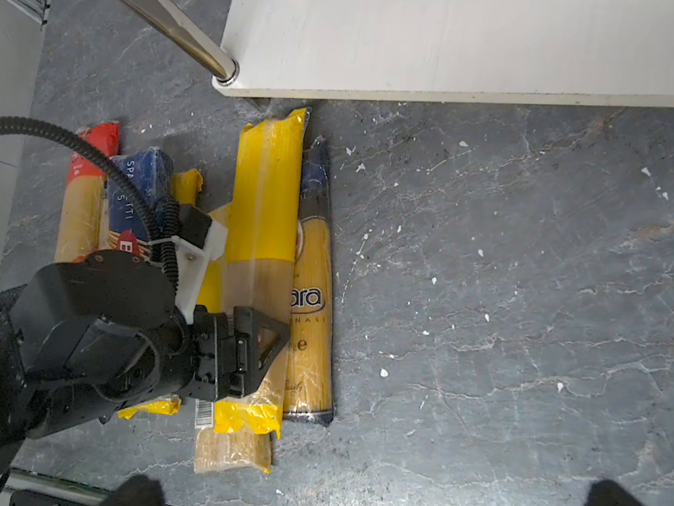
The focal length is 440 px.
So which is further, the surface at x=187, y=94 or the surface at x=250, y=421?
Given the surface at x=187, y=94 and the surface at x=250, y=421, the farther one from the lens is the surface at x=187, y=94.

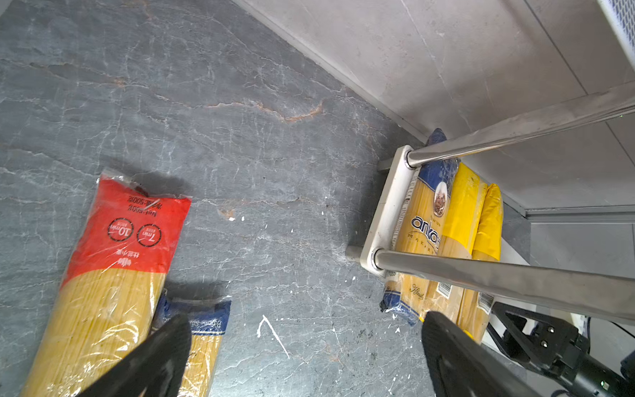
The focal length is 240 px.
So which is further, the surface at x=330, y=354 or the surface at x=452, y=90?
Given the surface at x=330, y=354 and the surface at x=452, y=90, the farther one from the lens is the surface at x=452, y=90.

